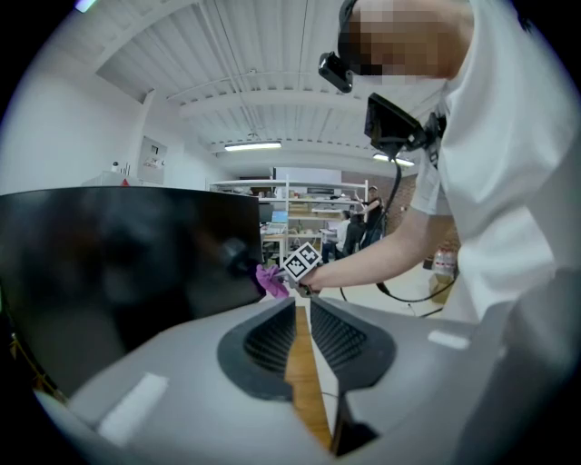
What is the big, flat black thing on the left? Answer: It looks like a large screen, such as a TV or monitor.
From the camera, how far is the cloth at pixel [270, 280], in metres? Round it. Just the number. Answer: 0.4
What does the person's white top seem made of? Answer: Fabric
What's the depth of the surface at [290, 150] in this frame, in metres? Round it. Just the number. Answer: 3.1
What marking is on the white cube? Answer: Black-and-white square marker patterns
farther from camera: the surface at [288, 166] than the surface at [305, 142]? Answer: yes
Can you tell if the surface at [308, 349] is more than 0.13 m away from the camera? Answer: yes
